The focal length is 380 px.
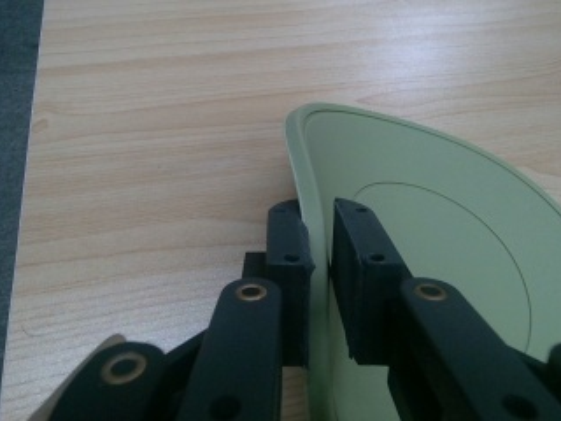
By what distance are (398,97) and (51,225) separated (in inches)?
7.05

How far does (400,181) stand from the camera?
171 mm

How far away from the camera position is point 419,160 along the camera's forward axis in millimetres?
175

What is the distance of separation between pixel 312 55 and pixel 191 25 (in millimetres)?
73

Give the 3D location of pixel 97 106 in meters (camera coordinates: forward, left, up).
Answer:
(0.187, 0.091, 0.052)

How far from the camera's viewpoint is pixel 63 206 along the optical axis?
16.0cm

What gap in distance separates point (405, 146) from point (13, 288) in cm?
17.3

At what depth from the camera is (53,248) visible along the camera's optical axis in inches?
5.93

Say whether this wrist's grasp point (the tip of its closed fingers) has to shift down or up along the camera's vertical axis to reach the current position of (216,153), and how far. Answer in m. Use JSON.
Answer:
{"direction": "up", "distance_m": 0.034}

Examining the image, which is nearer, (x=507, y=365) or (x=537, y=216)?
(x=507, y=365)

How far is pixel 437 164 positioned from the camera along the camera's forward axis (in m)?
0.176

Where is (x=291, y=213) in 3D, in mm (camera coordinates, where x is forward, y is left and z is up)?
(104, -3, -1)

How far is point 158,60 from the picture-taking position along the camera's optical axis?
0.676ft

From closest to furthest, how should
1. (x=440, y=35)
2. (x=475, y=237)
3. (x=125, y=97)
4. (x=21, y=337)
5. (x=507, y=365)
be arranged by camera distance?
(x=507, y=365) → (x=21, y=337) → (x=475, y=237) → (x=125, y=97) → (x=440, y=35)

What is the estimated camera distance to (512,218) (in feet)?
0.547

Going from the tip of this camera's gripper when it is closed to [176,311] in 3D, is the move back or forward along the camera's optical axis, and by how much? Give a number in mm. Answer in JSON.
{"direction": "forward", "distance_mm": 29}

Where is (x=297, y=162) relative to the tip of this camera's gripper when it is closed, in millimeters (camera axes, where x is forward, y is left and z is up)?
(2, 4, 22)

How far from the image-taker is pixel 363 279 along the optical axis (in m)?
0.077

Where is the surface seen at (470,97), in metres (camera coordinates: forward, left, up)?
(0.210, -0.105, 0.062)

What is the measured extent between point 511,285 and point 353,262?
102 millimetres

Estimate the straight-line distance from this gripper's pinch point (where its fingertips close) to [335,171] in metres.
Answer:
0.056

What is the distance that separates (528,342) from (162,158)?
0.164m

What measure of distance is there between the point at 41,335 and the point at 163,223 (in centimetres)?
5.9

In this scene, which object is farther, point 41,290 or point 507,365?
point 41,290

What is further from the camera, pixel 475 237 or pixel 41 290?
pixel 475 237

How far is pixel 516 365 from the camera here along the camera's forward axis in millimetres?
53

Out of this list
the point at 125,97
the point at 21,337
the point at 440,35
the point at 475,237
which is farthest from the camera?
the point at 440,35
